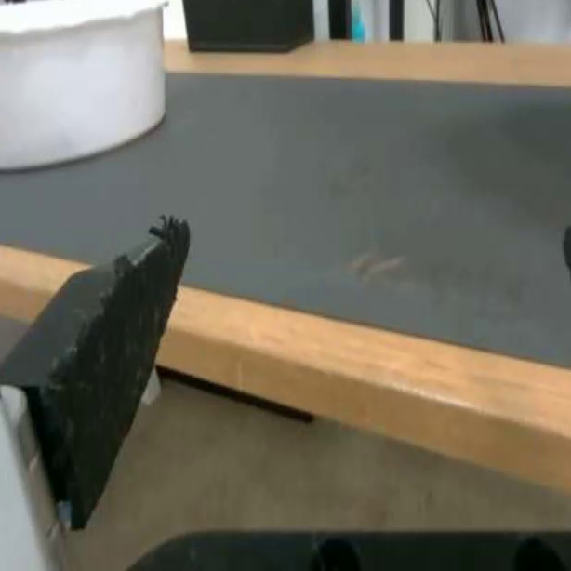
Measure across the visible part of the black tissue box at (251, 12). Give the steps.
Real size ≈ 22.5 cm
Edges: (185, 17), (313, 9)
Apparent size = √((313 - 185)² + (17 - 9)²) = 128 px
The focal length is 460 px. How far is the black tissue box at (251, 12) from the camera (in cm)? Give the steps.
Depth = focal length × real size / apparent size = 460 × 22.5 / 128 = 80.9 cm
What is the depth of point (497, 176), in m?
0.343
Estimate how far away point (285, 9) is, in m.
0.749
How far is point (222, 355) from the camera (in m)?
0.236
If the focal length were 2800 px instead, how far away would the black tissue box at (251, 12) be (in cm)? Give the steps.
Depth = focal length × real size / apparent size = 2800 × 22.5 / 128 = 492.2 cm
